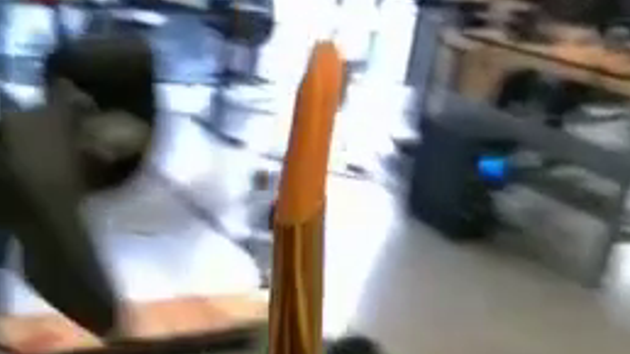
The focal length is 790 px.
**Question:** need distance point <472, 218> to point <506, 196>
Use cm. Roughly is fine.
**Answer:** The distance is about 26 centimetres.

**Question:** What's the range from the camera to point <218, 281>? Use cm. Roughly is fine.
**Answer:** Depth: 291 centimetres.

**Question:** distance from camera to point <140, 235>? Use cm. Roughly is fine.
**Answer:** About 323 centimetres from the camera.

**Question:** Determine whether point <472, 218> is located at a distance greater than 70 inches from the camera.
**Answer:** Yes

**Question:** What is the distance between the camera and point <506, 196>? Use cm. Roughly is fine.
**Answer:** 386 centimetres from the camera.

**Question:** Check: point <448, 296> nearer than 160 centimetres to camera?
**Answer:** No

